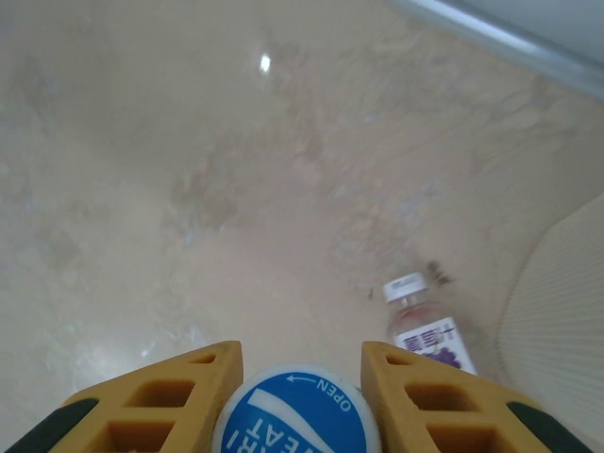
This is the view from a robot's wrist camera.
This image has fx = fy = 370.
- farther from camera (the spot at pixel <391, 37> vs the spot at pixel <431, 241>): spot at pixel <391, 37>
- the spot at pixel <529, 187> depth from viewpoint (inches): 15.8
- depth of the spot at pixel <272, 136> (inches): 17.9
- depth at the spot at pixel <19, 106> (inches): 20.2
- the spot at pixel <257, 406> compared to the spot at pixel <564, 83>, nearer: spot at pixel <257, 406>
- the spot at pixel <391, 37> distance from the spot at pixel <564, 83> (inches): 8.3
